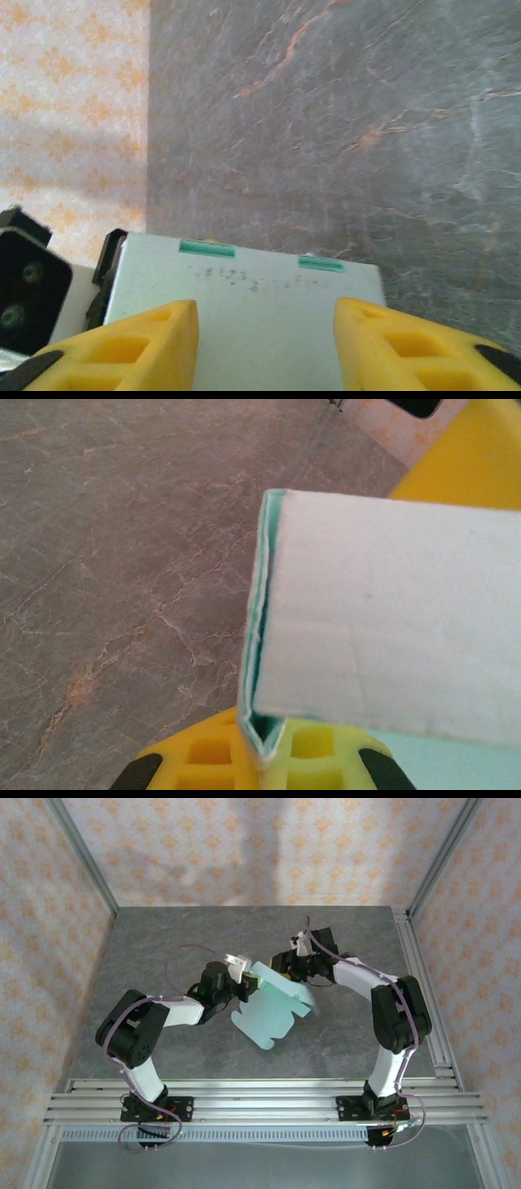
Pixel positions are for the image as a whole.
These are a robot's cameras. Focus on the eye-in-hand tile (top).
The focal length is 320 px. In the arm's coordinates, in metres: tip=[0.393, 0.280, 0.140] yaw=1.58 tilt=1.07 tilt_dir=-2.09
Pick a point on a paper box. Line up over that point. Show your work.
Paper box: pixel (243, 293)
Spot straight below the gripper: (465, 263)
Offset right in the image ~ -0.015 m
Offset up in the image ~ 0.002 m
Image right, in the arm's axes = (cos(yaw), sin(yaw)) = (cos(1.58), sin(1.58)) = (-0.009, 1.000)
Image up, in the arm's axes = (-sin(yaw), cos(yaw)) = (-1.000, -0.009)
Move = offset right * image right + offset up * image up = -0.015 * (-0.009, 1.000) + 0.002 * (-1.000, -0.009) = (-0.002, -0.015) m
Goal = tip + move = (0.393, 0.280) + (-0.002, -0.015) = (0.391, 0.265) m
Length of the move = sqrt((-0.002)**2 + (-0.015)**2) = 0.015 m
Already lined up (within 0.02 m)? 0.015 < 0.02, so yes
